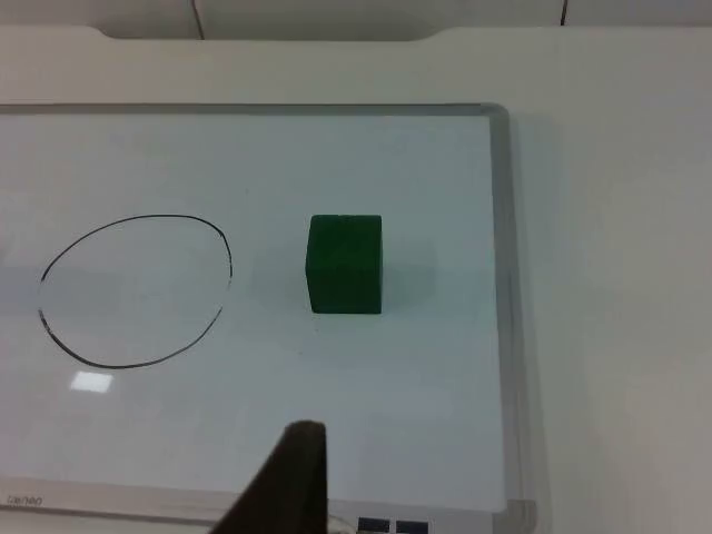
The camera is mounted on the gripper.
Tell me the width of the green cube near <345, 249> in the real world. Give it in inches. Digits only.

1.9

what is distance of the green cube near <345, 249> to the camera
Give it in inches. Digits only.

17.2

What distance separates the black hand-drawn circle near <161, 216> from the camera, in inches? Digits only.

21.6

